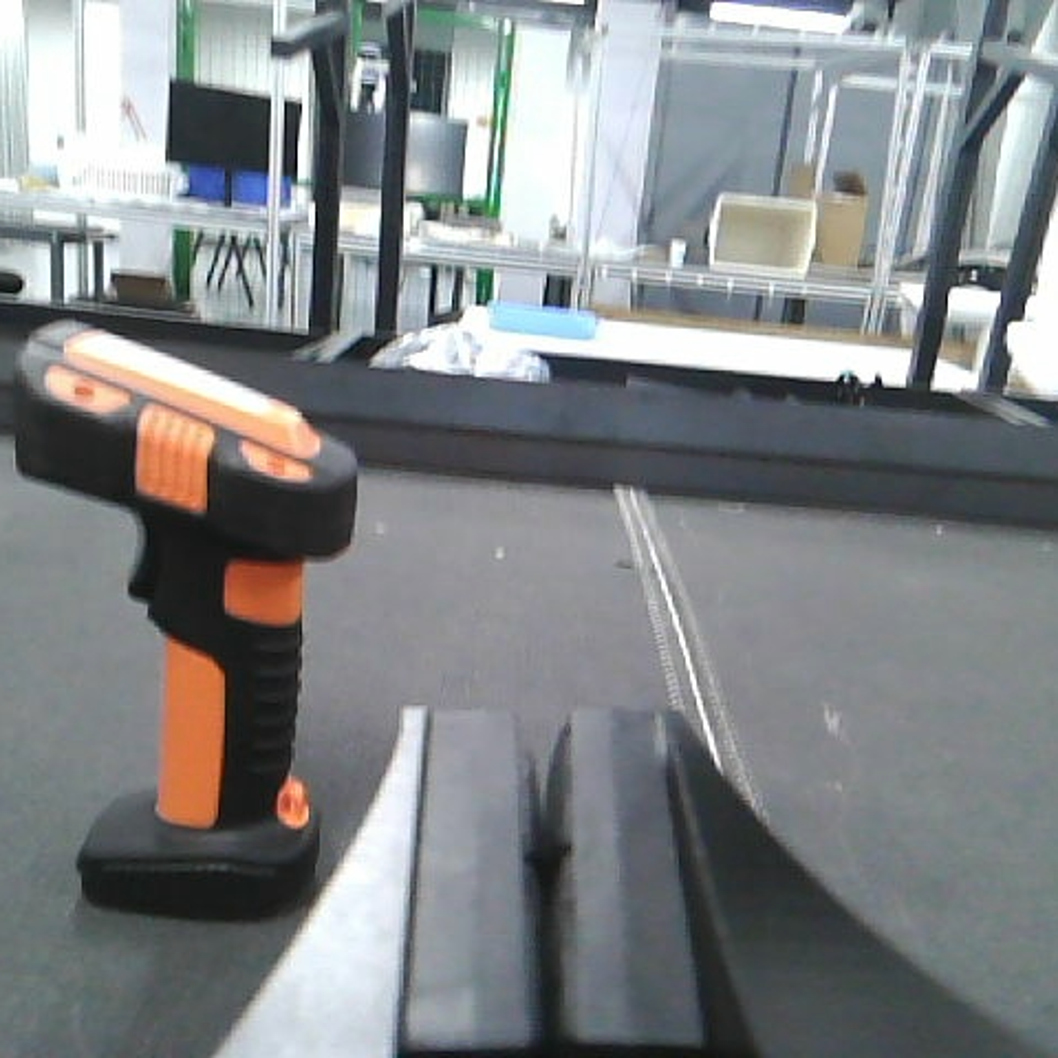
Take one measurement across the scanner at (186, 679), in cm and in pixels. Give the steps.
Real span ≈ 18.2 cm
Endpoints: (186, 362), (186, 911)
Span in pixels = 911 - 362 = 549 px
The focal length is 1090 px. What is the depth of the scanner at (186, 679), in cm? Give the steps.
Depth = focal length * real span / span in pixels = 1090 * 18.2 / 549 = 36.1 cm
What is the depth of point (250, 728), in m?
0.36
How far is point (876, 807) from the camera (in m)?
0.48
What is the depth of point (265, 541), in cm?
32.7
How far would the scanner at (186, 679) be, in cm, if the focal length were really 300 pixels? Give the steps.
Depth = focal length * real span / span in pixels = 300 * 18.2 / 549 = 9.9 cm
